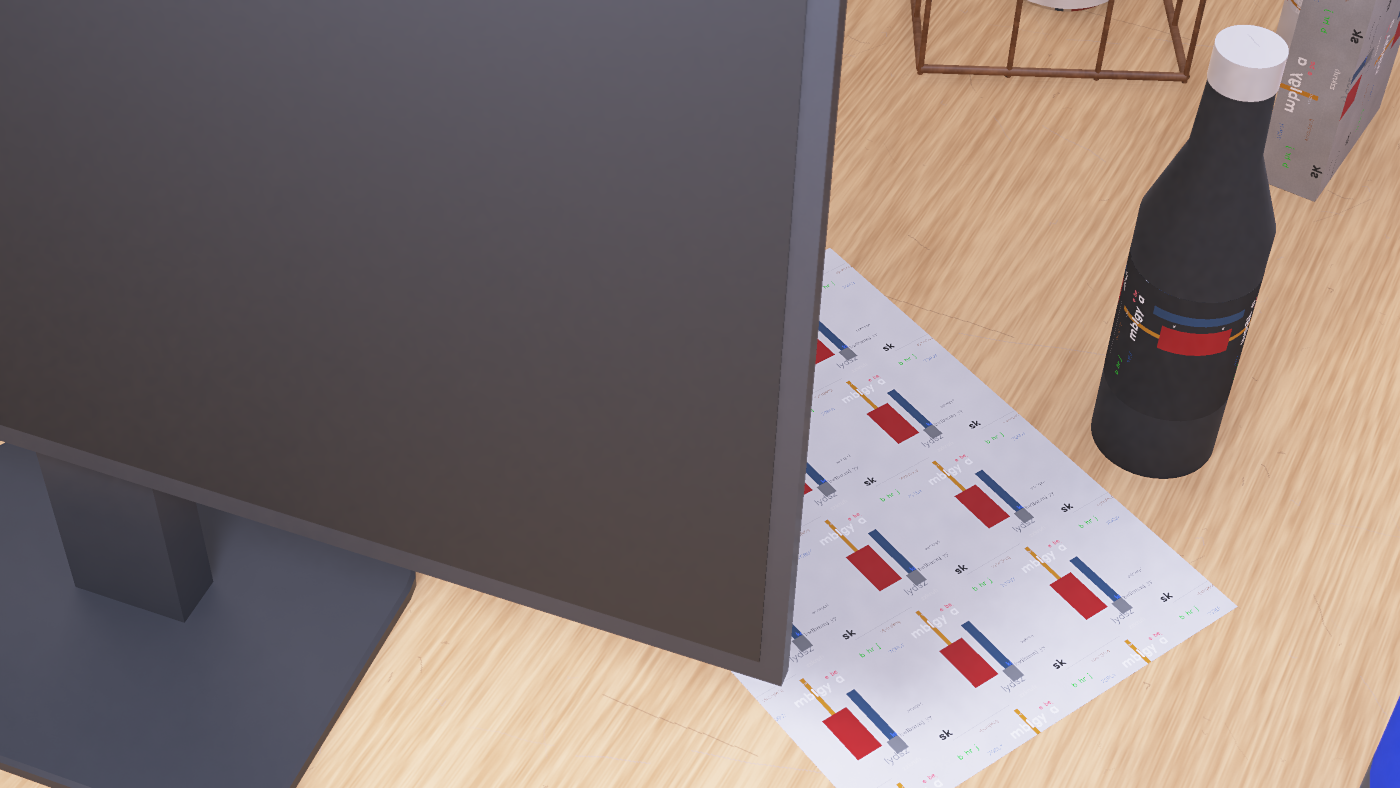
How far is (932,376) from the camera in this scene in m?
1.053

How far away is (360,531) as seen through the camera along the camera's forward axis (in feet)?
2.653

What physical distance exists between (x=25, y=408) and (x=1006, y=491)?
1.466 ft

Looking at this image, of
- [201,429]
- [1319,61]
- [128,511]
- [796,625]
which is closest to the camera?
[201,429]

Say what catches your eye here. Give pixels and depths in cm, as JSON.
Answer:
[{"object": "bottle", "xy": [1194, 272], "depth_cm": 91.6}]

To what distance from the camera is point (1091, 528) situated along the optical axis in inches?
38.78

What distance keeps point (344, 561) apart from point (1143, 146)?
52.1cm

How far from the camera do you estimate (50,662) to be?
0.904m

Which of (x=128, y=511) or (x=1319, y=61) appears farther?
(x=1319, y=61)

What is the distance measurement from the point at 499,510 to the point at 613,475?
5.8 cm

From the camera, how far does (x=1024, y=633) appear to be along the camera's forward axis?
940 millimetres

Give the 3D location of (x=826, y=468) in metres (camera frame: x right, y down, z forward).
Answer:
(0.061, 0.036, 1.008)

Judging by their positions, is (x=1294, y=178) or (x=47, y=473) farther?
(x=1294, y=178)

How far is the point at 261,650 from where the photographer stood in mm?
911

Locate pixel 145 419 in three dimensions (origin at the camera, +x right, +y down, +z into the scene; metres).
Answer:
(-0.213, 0.010, 0.809)

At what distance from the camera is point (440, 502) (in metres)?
0.778

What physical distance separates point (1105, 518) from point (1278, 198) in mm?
269

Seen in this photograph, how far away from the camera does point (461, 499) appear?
0.772m
